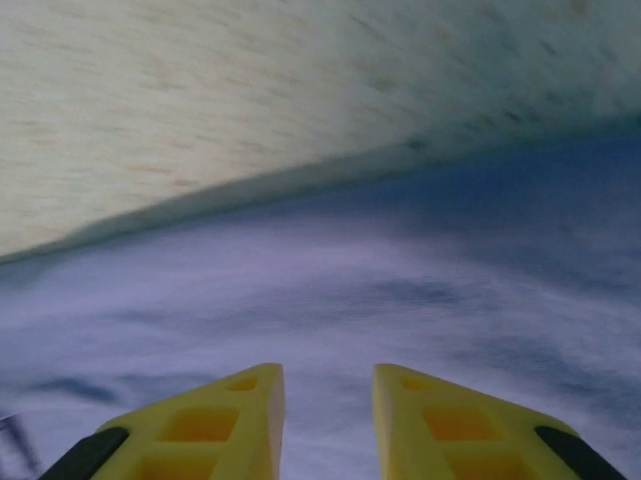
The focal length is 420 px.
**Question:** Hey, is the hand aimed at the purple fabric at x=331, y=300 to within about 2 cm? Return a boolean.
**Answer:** True

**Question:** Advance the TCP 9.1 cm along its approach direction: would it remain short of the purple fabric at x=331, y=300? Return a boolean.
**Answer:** False

